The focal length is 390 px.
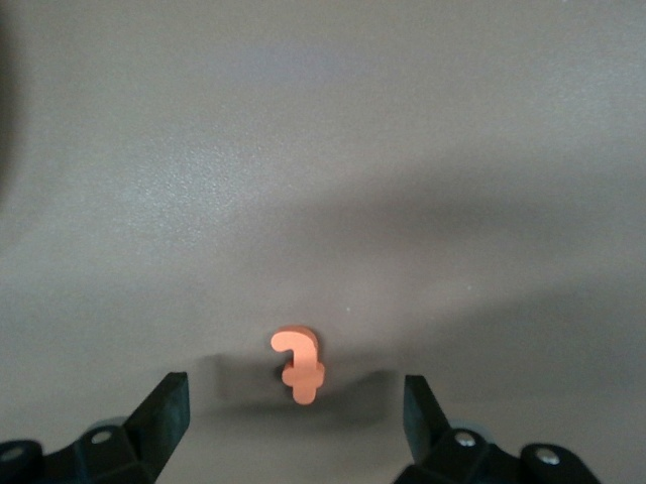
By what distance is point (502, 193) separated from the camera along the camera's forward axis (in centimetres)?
15.0

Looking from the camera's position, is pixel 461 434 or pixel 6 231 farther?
pixel 6 231

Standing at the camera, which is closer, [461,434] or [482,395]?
[461,434]

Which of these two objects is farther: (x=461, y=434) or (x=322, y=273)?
(x=322, y=273)

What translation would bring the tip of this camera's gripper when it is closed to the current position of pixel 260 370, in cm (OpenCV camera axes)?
(-1.7, -0.6, 0.1)

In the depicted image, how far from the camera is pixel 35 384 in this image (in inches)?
6.85

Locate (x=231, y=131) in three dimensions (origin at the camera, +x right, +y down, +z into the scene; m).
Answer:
(-0.038, -0.045, 0.156)

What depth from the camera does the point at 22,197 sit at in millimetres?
165

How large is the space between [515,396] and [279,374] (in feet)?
0.320

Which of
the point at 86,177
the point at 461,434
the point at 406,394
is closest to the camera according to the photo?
the point at 461,434

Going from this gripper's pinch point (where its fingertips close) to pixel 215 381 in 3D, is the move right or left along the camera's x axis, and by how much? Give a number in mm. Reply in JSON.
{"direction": "left", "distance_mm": 36}

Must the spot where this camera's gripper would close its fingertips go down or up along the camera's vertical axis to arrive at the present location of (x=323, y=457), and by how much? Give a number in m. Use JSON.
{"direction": "down", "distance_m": 0.033}

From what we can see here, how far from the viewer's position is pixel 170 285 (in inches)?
6.47

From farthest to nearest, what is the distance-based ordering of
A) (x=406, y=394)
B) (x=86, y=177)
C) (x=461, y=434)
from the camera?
(x=86, y=177) > (x=406, y=394) > (x=461, y=434)

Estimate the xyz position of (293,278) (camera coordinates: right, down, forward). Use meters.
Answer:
(-0.013, 0.014, 0.160)

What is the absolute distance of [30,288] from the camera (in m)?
0.169

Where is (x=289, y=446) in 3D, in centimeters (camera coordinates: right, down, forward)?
(-1.6, 8.8, 16.8)

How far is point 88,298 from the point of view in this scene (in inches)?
6.61

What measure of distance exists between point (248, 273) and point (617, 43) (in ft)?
0.537

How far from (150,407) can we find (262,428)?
6.1 centimetres

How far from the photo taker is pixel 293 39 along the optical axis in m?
0.151

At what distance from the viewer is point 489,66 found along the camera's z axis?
0.146 meters

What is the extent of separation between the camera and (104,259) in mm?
165

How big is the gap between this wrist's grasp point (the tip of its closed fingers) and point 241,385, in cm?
2.5

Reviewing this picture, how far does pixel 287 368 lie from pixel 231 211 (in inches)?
2.65

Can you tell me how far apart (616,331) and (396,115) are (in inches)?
4.77

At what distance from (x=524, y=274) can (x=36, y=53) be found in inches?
8.52
